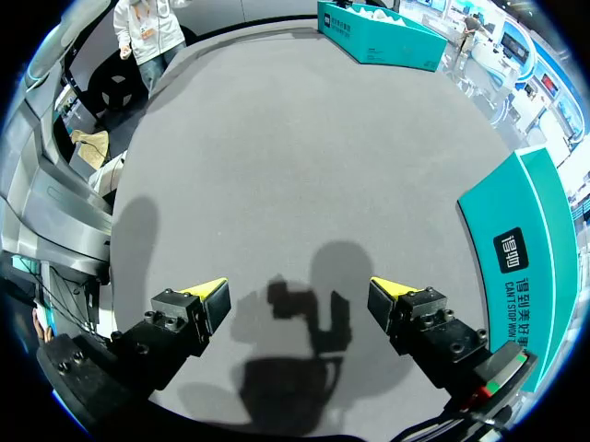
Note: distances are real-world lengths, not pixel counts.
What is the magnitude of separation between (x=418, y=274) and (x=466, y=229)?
12.1 cm

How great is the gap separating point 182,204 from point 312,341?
25.5 centimetres

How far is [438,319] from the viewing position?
56mm

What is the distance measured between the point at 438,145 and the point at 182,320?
409 millimetres

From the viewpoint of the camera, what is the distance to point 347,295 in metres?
0.204

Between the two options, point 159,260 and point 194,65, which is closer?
point 159,260

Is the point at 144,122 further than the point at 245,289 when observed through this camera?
Yes

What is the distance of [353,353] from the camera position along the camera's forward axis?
0.177 m

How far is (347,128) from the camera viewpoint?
293 mm

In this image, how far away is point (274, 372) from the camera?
17.1 centimetres

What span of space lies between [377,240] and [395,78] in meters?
0.417

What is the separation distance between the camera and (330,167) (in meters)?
0.266

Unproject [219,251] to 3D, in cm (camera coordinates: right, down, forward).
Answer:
(-10.0, 5.0, 22.9)

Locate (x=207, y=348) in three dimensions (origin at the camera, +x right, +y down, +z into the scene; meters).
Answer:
(-0.114, 0.170, 0.180)

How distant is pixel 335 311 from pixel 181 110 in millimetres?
492

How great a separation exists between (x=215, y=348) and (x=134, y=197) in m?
0.294

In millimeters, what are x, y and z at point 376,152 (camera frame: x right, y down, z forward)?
(118, -92, 273)

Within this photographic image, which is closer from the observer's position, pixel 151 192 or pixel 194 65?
pixel 151 192

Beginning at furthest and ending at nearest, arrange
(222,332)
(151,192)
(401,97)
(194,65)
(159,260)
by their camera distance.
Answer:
(194,65) > (401,97) > (151,192) > (159,260) > (222,332)

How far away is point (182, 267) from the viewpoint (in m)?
0.222

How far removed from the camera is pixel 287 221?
0.240 m

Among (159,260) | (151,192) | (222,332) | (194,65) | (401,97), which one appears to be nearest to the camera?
(222,332)

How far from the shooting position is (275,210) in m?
0.246
